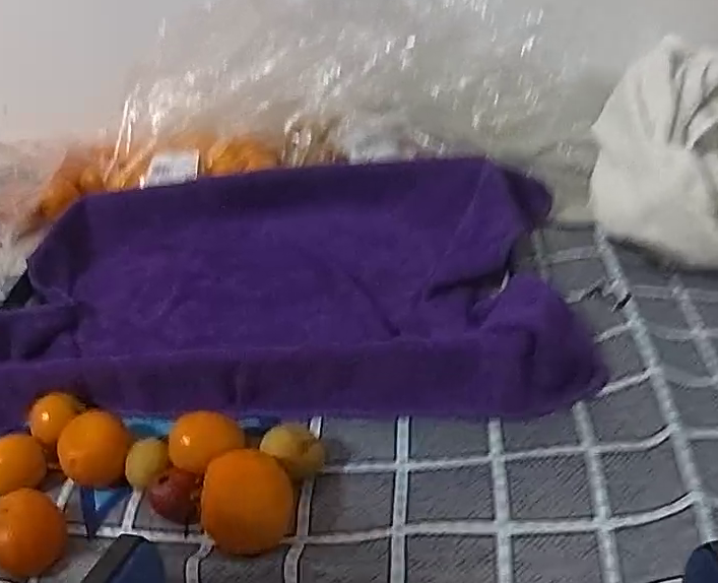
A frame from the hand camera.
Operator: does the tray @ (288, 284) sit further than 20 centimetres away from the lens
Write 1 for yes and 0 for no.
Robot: 1
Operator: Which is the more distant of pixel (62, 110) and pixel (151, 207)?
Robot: pixel (62, 110)
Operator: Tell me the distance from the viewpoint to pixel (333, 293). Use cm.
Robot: roughly 38.2 centimetres
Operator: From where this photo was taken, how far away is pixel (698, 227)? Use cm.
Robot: roughly 33.8 centimetres
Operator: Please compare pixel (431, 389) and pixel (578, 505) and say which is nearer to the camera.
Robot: pixel (578, 505)
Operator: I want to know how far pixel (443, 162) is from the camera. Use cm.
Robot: roughly 44.6 centimetres
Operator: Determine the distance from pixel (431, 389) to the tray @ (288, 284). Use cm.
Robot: roughly 14.0 centimetres
